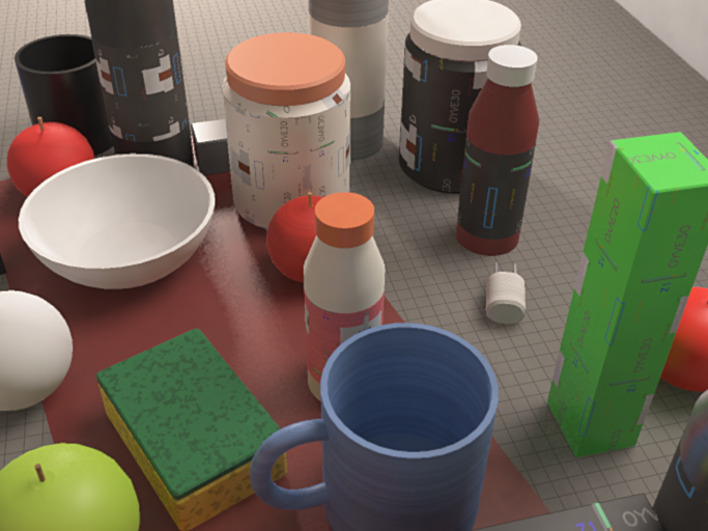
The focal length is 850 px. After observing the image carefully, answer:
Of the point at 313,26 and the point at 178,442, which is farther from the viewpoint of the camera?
the point at 313,26

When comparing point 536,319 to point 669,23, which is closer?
point 536,319

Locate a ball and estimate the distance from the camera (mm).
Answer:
[9, 351], 451 mm

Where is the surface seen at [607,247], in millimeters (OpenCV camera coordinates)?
(119, -9, 399)

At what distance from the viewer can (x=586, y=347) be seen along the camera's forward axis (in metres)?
0.437

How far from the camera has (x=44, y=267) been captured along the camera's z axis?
588 millimetres

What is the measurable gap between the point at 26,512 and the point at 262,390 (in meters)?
0.166

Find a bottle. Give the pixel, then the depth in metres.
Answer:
(499, 155), 0.547 metres

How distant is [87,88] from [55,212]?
118mm

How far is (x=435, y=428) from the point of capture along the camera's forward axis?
1.526ft

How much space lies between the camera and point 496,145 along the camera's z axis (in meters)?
0.544

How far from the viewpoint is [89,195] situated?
0.612 meters

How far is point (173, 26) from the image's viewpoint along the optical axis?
603mm

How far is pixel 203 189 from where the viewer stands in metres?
0.592

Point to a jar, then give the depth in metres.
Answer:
(285,121), 0.552 metres

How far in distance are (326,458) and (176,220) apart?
26.5 centimetres

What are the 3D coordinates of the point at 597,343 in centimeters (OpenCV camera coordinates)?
(12.2, 3.9, 42.3)

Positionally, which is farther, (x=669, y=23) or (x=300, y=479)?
(x=669, y=23)

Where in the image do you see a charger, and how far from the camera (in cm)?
[505,297], 53.8 cm

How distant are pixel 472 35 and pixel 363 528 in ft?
1.122

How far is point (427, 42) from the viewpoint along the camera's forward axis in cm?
58.8
